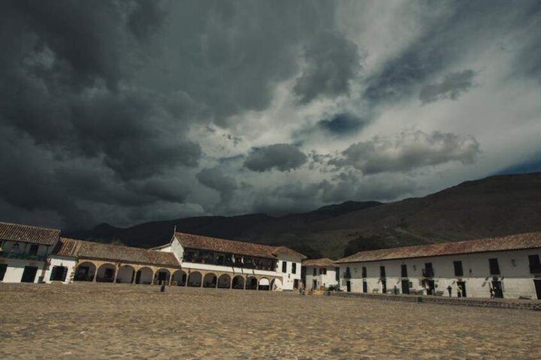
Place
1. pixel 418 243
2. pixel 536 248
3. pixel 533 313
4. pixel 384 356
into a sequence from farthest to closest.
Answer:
pixel 418 243 > pixel 536 248 > pixel 533 313 > pixel 384 356

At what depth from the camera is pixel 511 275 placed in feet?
101

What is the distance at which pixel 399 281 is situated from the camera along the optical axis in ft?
139

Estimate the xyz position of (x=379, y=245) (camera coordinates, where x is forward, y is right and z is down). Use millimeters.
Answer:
(73000, 23804, 14380)

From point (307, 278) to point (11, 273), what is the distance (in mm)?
43941

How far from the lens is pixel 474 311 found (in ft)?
60.1

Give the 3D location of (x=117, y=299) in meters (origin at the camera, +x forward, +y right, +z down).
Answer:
(17.97, -8.23, 6.43)

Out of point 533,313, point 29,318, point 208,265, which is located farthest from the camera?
point 208,265

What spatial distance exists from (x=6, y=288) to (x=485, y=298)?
38743 mm

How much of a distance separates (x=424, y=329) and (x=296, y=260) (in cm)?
4600

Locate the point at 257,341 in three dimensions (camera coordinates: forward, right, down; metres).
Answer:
(7.49, -0.29, 3.64)

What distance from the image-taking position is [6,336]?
22.4 ft

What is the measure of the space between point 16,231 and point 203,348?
38.8 metres

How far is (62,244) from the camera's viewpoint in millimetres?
38781

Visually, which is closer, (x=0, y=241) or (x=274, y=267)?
(x=0, y=241)

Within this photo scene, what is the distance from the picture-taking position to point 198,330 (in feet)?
28.7

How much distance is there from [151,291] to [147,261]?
16.0 metres

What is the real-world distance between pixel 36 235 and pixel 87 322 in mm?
33373

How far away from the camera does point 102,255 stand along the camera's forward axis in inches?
1533

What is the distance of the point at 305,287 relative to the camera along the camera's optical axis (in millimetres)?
60969

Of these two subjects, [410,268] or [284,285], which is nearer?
[410,268]

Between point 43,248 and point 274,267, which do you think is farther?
point 274,267

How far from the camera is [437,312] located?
1750cm
